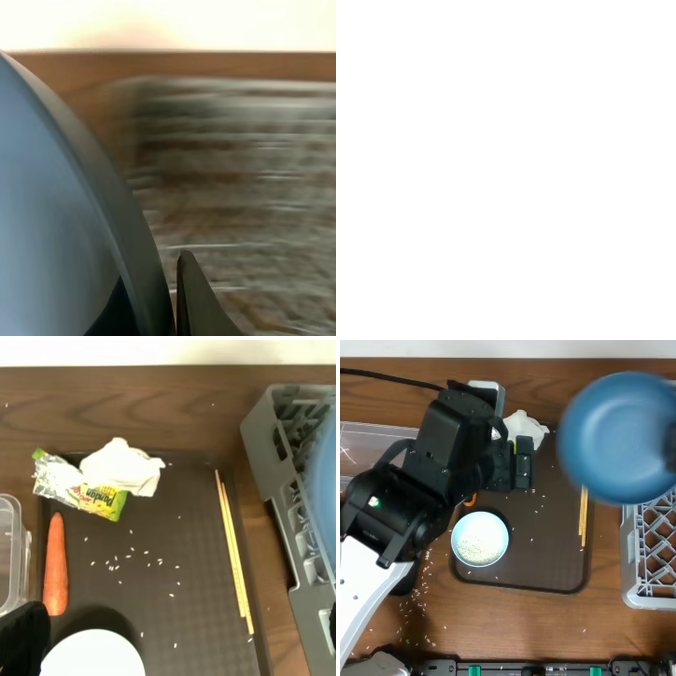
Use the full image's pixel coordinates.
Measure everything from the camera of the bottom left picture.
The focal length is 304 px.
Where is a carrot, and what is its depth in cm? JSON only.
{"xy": [55, 564], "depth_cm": 38.7}
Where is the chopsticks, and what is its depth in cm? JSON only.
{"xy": [231, 550], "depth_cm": 47.6}
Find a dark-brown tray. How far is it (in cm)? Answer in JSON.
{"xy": [170, 591], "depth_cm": 43.3}
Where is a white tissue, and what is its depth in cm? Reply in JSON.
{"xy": [128, 466], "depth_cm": 45.4}
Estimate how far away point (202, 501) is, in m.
0.49
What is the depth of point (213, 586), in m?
0.45
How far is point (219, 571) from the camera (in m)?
0.46
